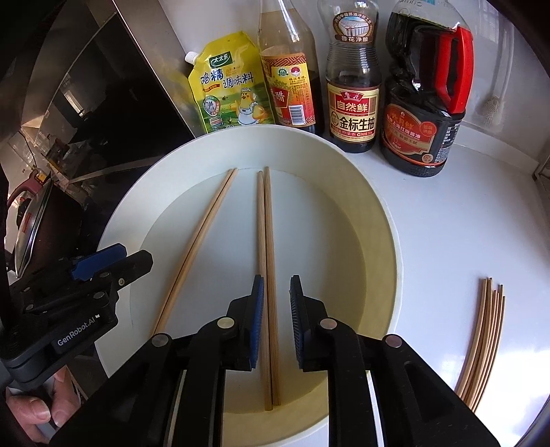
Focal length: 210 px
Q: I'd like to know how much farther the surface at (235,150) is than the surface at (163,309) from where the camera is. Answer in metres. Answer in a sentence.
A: The additional distance from the camera to the surface at (235,150), beyond the surface at (163,309), is 0.041 metres.
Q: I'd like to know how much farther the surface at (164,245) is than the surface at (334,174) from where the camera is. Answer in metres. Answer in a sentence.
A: The additional distance from the camera to the surface at (164,245), beyond the surface at (334,174), is 0.052 metres.
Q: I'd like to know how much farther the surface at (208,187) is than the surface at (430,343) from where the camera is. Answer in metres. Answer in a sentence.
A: The additional distance from the camera to the surface at (208,187), beyond the surface at (430,343), is 0.107 metres.
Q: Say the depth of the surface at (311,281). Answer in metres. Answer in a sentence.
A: Along the camera's viewing axis, the surface at (311,281) is 0.172 metres out.
